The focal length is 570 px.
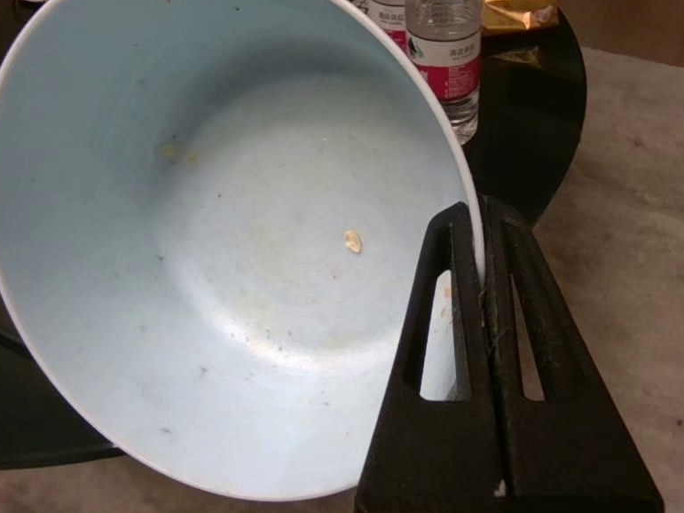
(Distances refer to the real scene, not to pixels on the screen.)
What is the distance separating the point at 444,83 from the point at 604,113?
0.879 meters

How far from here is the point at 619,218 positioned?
101.7 cm

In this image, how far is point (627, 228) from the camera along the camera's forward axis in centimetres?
99.9

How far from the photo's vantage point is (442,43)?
1.553ft

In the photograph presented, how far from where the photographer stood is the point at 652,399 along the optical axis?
797 mm

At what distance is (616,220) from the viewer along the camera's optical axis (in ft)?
3.332

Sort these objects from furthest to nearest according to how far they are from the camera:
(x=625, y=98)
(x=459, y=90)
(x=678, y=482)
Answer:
1. (x=625, y=98)
2. (x=678, y=482)
3. (x=459, y=90)

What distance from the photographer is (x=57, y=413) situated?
441 mm

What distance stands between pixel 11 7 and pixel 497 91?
740 mm

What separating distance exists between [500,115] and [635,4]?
48.01 inches

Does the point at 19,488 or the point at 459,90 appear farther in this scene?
the point at 19,488

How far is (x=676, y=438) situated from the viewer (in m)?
0.758

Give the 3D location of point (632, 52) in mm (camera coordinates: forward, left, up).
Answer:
(1337, -735, 517)

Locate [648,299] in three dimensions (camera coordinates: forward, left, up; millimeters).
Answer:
(901, -520, -74)

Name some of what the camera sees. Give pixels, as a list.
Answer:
- dish (215,214)

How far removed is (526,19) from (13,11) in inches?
29.12

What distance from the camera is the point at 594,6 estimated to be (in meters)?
1.492
